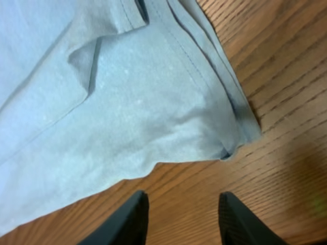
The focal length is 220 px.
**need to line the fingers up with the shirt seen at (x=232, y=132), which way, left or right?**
right

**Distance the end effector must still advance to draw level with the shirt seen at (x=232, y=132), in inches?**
3 inches

